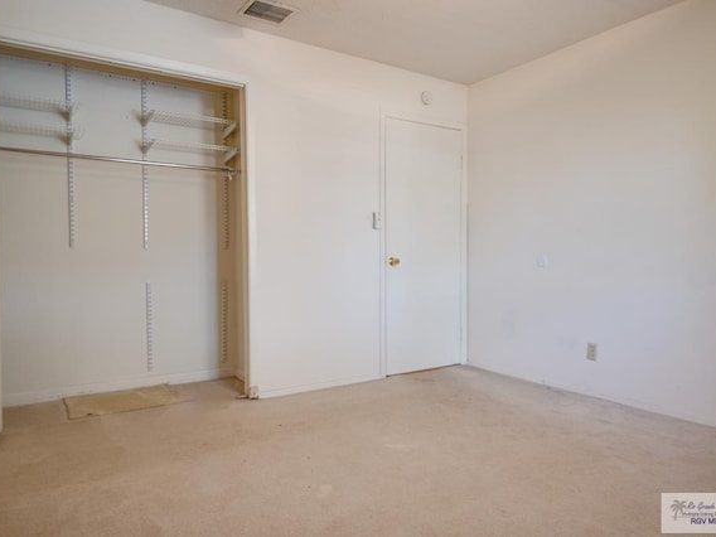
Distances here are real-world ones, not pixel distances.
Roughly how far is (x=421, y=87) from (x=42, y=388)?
3705 mm

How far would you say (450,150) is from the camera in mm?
4230

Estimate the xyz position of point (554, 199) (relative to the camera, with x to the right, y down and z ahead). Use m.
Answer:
(1.51, -0.53, 3.63)

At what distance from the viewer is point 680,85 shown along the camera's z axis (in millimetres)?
2904

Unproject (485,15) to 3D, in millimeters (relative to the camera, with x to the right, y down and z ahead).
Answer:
(826, -1631, 3027)

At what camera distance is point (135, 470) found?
2.20m

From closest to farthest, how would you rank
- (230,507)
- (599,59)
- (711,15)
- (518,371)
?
(230,507) → (711,15) → (599,59) → (518,371)

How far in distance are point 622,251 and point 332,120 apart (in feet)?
7.44

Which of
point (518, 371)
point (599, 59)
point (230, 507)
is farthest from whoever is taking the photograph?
point (518, 371)

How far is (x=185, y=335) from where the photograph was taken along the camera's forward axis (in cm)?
372

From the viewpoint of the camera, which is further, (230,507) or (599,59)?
(599,59)

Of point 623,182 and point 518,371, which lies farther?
point 518,371

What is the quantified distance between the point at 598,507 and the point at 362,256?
231 cm

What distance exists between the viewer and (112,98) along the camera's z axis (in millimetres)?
3384

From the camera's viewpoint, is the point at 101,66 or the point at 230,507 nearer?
the point at 230,507

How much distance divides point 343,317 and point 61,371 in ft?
6.67

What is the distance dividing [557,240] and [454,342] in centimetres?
132

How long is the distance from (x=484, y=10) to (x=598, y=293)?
205cm

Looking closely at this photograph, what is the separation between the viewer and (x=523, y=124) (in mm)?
3843

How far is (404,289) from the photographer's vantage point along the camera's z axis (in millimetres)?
3994

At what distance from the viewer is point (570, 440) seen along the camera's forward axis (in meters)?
2.59

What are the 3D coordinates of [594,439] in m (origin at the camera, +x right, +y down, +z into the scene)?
(1.31, 0.95, 2.61)

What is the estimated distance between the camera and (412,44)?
136 inches
